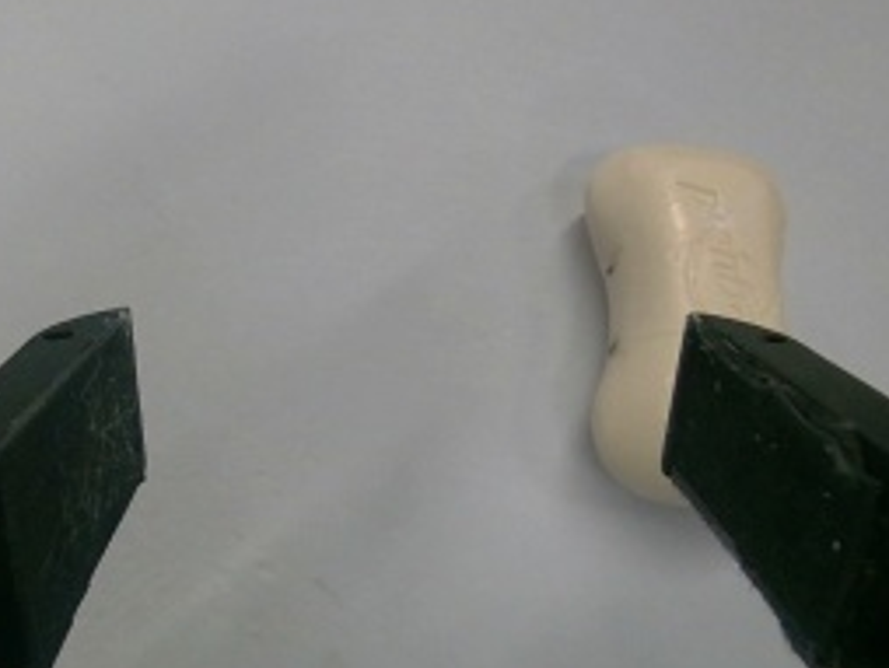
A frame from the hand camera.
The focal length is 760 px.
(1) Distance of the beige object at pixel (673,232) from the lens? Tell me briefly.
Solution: Approximately 18.0 cm.
